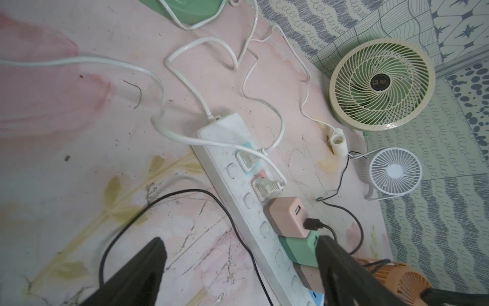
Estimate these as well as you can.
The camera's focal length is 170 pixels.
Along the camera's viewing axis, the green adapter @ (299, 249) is 21.2 centimetres out.
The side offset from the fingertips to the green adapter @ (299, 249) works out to 7.2 centimetres right.
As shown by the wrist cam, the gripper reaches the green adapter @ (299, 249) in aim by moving down.
